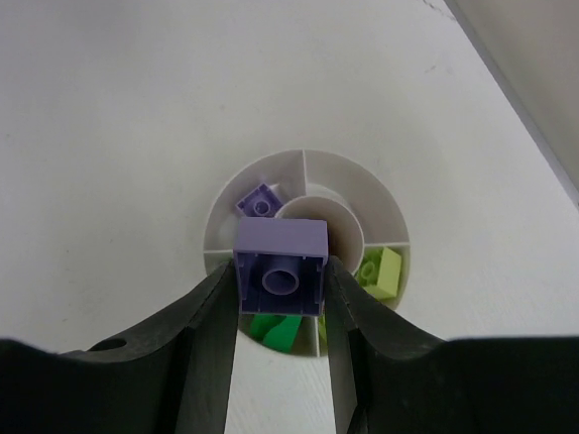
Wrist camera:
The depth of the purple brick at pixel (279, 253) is 13.2 cm.
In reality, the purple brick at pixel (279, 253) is 2.9 cm wide.
